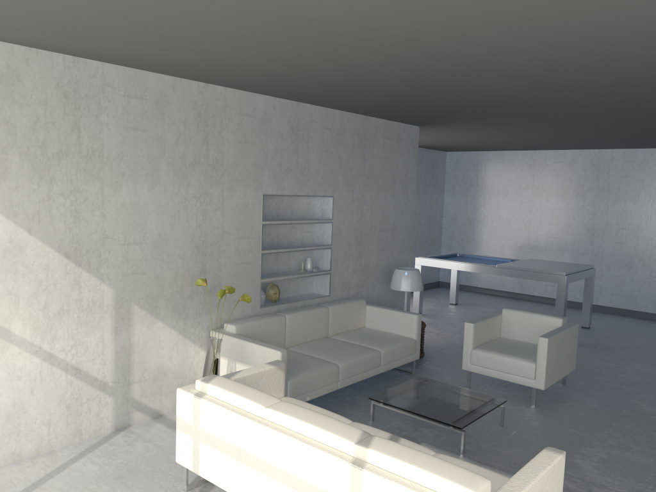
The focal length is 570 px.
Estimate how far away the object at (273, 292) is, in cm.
518.1
